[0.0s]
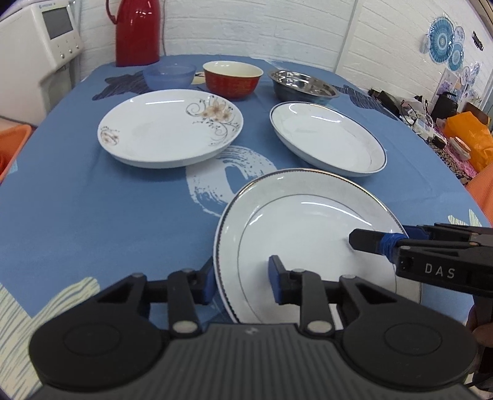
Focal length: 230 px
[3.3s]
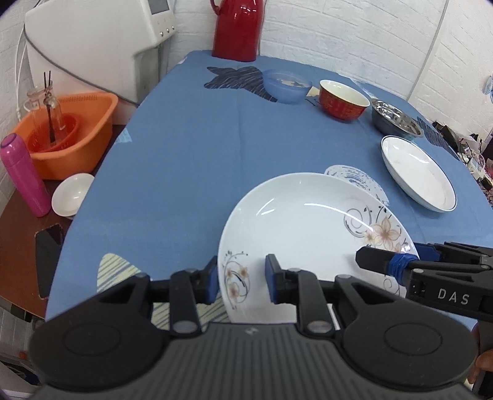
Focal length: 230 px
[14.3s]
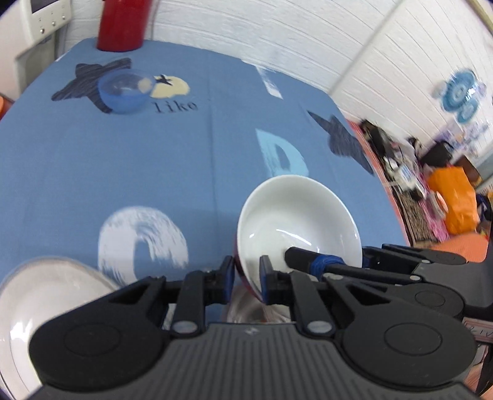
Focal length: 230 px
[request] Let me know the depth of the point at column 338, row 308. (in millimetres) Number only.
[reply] 76
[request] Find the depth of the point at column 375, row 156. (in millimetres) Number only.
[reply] 835
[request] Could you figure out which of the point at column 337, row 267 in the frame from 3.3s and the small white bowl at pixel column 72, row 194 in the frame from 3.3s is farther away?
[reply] small white bowl at pixel column 72, row 194 in the frame from 3.3s
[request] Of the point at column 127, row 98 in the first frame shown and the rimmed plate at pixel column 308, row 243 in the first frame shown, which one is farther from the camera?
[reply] point at column 127, row 98 in the first frame shown
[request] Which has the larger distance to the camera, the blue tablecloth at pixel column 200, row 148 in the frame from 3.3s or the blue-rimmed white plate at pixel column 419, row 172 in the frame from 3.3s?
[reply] blue-rimmed white plate
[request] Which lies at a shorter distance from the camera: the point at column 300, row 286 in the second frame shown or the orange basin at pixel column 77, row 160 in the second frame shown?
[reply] point at column 300, row 286 in the second frame shown
